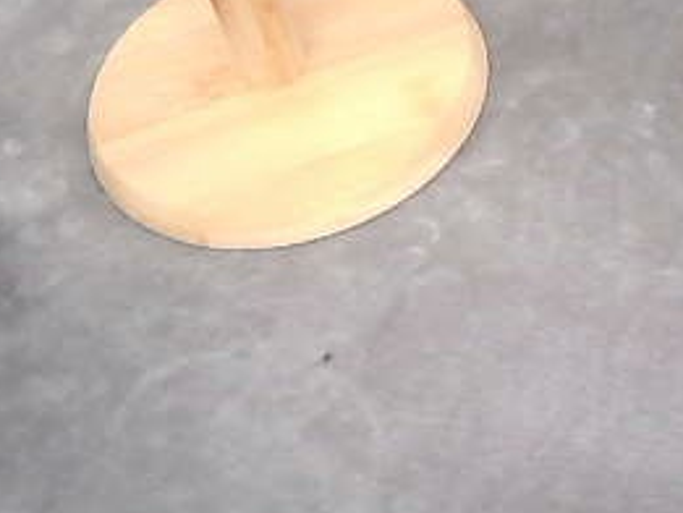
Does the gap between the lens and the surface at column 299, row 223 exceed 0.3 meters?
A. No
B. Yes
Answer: B.
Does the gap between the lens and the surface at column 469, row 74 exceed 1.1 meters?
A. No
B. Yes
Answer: A.
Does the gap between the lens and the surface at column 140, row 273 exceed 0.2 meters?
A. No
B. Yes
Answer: B.
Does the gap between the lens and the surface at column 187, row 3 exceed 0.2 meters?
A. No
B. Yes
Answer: B.
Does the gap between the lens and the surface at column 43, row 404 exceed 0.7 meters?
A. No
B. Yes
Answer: A.
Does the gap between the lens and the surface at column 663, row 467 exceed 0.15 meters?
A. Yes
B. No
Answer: A.
